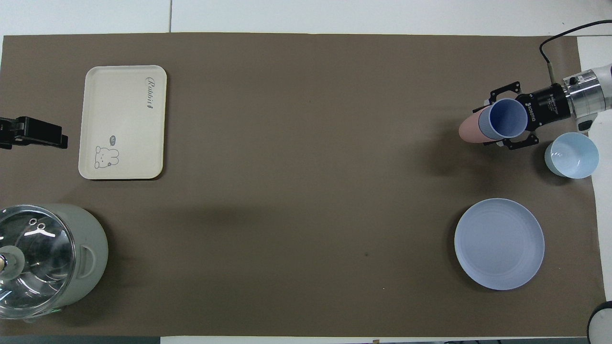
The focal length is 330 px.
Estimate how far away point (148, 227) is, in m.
0.837
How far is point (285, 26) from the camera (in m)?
0.912
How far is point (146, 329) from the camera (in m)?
0.808
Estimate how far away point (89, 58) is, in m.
0.893
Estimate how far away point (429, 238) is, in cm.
84.2
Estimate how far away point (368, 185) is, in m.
0.854
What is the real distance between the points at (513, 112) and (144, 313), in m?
0.970
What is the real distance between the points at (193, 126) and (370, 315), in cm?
66.7
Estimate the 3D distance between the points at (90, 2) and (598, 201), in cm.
147.3
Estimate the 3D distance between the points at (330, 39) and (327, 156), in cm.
32.2
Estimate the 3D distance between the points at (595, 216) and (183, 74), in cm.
114.3
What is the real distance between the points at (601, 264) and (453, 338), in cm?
42.2
